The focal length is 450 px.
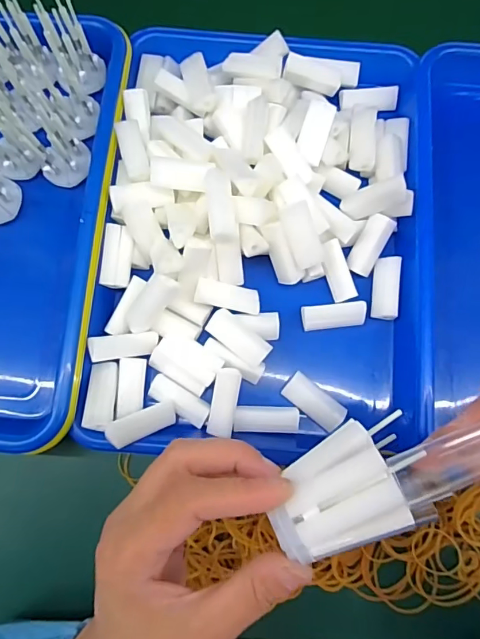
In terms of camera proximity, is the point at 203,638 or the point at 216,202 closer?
the point at 203,638

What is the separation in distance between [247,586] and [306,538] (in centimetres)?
3.4

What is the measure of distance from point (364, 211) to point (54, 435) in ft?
0.87

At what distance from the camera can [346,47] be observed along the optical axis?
374 mm

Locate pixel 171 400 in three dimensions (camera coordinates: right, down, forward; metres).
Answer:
(-0.048, 0.057, 0.318)

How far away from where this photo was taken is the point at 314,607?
0.32 metres

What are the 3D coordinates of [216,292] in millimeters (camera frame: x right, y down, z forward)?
(-17, -19, 322)

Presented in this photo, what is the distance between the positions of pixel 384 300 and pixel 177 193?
0.577 ft

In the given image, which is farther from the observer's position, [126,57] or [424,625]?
[126,57]

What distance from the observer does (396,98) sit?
37.2 centimetres

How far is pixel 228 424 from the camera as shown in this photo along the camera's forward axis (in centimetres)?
30.5

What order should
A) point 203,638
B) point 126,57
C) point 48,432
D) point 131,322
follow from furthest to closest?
point 126,57
point 131,322
point 48,432
point 203,638

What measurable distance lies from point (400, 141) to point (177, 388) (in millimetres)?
253

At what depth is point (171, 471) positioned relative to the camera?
0.20 meters

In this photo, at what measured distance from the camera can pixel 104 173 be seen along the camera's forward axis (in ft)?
1.07

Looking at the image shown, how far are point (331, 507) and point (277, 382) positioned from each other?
0.15m

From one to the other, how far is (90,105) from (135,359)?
19.9cm

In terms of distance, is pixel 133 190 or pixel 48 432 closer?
pixel 48 432

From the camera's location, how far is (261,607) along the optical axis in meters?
0.19

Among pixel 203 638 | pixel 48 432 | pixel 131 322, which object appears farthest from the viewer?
pixel 131 322

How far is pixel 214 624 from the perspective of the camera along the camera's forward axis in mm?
185

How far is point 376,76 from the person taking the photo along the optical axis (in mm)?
370

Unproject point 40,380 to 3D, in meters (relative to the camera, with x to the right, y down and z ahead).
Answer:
(-0.141, 0.043, 0.320)
